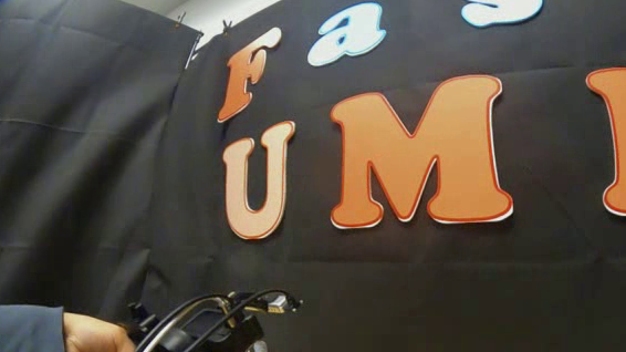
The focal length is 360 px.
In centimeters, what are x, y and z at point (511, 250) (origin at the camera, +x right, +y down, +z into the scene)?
(31.0, 12.8, 48.3)

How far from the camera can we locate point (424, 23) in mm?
687

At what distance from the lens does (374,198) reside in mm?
670

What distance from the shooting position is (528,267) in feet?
1.509

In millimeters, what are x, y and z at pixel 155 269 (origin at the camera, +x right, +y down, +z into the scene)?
(-547, 304, 1066)

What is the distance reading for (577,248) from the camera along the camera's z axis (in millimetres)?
412

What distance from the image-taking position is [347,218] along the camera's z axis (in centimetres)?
70.2

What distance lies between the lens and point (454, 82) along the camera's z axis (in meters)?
0.605

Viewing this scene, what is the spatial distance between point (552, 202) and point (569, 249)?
0.090 m

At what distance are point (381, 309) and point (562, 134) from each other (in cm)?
48.9

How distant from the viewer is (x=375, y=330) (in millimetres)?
623

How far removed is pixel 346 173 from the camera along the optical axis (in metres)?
0.723

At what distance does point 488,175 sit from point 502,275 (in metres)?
0.190

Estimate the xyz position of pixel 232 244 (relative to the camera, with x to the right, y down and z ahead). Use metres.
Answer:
(-0.226, 0.196, 0.943)

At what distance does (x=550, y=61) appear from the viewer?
494mm

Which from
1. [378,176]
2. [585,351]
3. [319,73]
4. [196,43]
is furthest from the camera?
[196,43]

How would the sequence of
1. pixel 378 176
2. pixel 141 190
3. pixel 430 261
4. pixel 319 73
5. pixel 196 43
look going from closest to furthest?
pixel 430 261 < pixel 378 176 < pixel 319 73 < pixel 141 190 < pixel 196 43

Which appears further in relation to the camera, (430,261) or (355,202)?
(355,202)

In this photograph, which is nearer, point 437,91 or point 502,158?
point 502,158

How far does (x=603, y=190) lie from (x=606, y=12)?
0.411 meters

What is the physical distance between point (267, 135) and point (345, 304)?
1.681ft

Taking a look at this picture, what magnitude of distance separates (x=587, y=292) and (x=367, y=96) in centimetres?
59.2

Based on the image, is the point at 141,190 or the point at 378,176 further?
the point at 141,190
